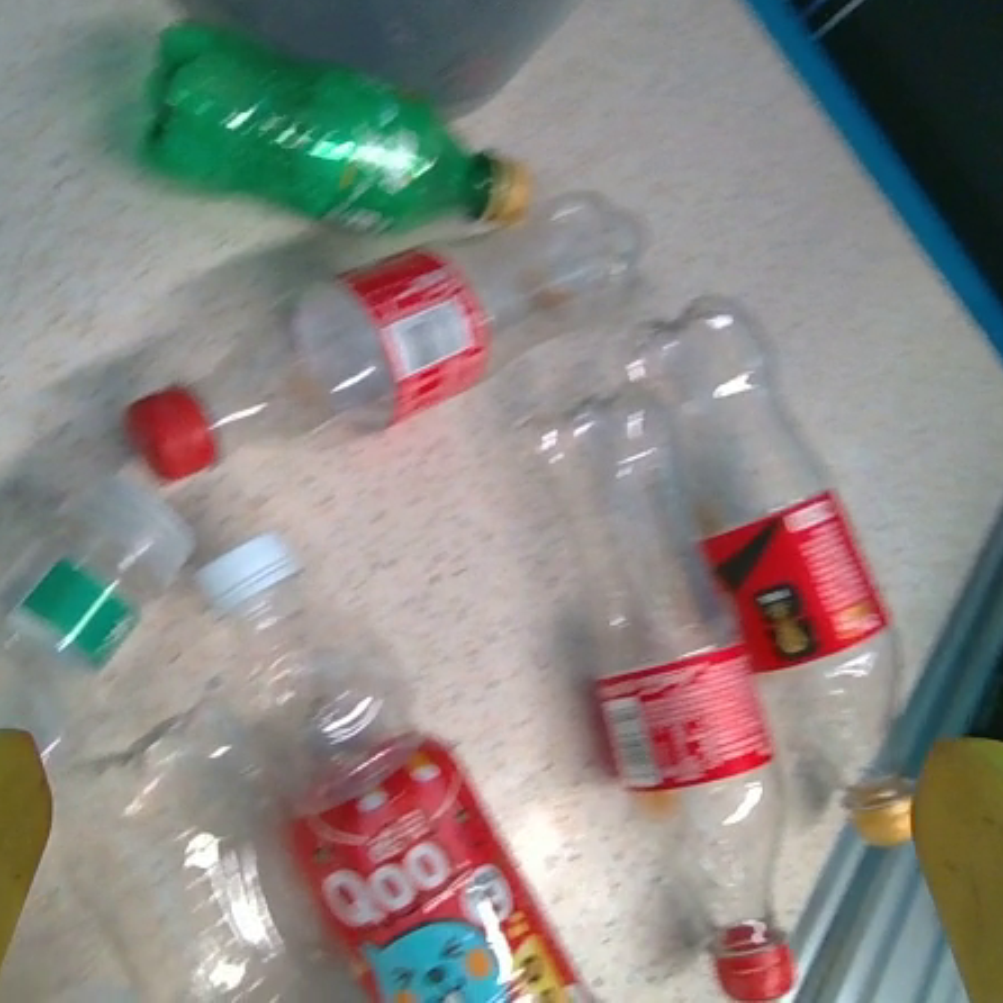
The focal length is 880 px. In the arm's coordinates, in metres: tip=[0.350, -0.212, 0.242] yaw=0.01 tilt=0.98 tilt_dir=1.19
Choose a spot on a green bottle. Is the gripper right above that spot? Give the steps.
Green bottle: pixel (306, 131)
Where the gripper would land: (125, 811)
Offset right in the picture ≈ 0.019 m
Offset up in the picture ≈ 0.238 m
Picture right, in the arm's axes = (cos(yaw), sin(yaw)) = (cos(0.01), sin(0.01)) = (1.000, 0.010)
Picture up, in the arm's axes = (-sin(yaw), cos(yaw)) = (-0.010, 1.000)
Move = offset right × picture right + offset up × picture up = 0.019 × (1.000, 0.010) + 0.238 × (-0.010, 1.000) = (0.017, 0.238) m
New position = tip + move = (0.350, -0.212) + (0.017, 0.238) = (0.367, 0.026) m
Distance to move = √(0.017² + 0.238²) = 0.239 m
Lined up (within 0.02 m)? 0.239 ≥ 0.02, so no
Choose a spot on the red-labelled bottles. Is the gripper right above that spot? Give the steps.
Red-labelled bottles: pixel (678, 711)
Where the gripper would land: (125, 811)
Offset right in the picture ≈ 0.184 m
Offset up in the picture ≈ 0.038 m
Picture right, in the arm's axes = (cos(yaw), sin(yaw)) = (cos(0.01), sin(0.01)) = (1.000, 0.010)
Picture up, in the arm's axes = (-sin(yaw), cos(yaw)) = (-0.010, 1.000)
Move = offset right × picture right + offset up × picture up = 0.184 × (1.000, 0.010) + 0.038 × (-0.010, 1.000) = (0.184, 0.040) m
New position = tip + move = (0.350, -0.212) + (0.184, 0.040) = (0.534, -0.172) m
Distance to move = √(0.184² + 0.040²) = 0.188 m
Lined up (within 0.02 m)? 0.188 ≥ 0.02, so no
